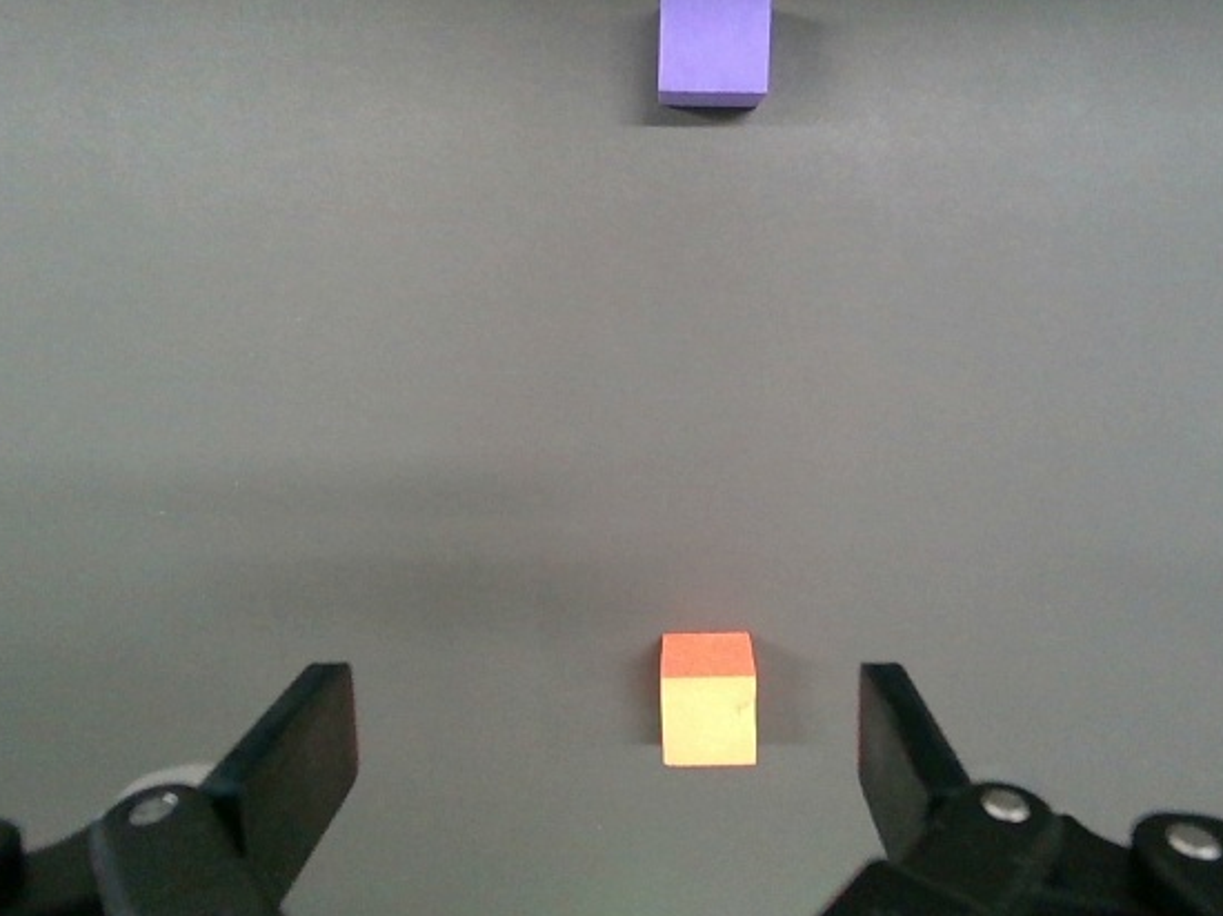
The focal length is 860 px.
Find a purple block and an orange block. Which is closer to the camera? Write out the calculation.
Purple block: pixel (712, 18), depth ≈ 47.8 cm
Orange block: pixel (708, 665), depth ≈ 56.3 cm
Depths: 47.8 < 56.3
Closer: purple block
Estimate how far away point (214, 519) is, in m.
0.601
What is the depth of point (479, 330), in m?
0.570
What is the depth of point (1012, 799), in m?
0.106
